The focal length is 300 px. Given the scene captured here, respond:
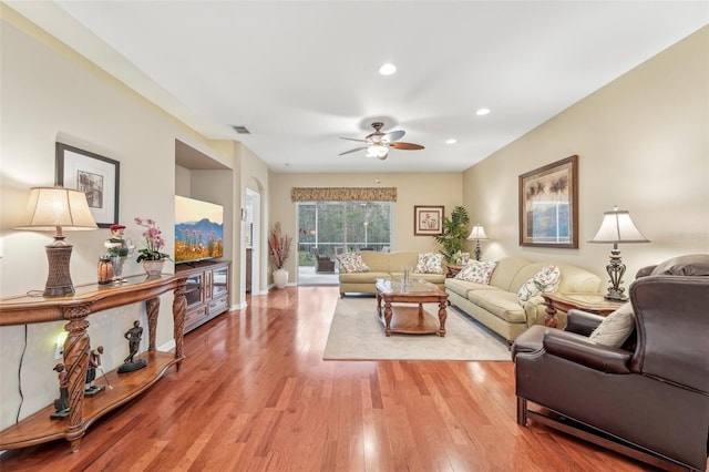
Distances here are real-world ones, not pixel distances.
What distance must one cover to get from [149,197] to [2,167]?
1244 mm

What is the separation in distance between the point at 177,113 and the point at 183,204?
4.15ft

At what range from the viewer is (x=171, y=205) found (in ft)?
10.9

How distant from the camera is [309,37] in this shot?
7.54 ft

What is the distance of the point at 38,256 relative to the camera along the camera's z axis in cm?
193

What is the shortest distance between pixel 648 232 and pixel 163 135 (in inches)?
191

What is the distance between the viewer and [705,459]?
1.44 m

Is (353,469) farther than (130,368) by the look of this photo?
No

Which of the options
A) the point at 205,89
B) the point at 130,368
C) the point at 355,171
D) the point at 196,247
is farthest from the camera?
the point at 355,171

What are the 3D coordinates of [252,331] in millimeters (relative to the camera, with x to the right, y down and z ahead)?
(-1326, 1240, 3832)

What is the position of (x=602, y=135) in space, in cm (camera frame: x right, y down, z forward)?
(263, -107, 315)

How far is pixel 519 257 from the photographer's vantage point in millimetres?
4805

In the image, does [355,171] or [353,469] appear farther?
[355,171]

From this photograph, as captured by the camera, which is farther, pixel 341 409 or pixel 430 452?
pixel 341 409

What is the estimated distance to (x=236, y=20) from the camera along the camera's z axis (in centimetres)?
213

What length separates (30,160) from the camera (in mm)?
1893

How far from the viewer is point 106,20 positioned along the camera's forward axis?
2.14 metres

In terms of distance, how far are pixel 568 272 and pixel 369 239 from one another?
15.8ft

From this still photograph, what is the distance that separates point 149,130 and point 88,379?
2.26 m

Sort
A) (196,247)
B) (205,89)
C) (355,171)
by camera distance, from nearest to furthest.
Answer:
1. (205,89)
2. (196,247)
3. (355,171)

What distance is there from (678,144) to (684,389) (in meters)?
2.03

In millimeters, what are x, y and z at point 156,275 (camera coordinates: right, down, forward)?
(-1795, 357, 2689)

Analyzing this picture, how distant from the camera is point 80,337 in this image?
172 centimetres
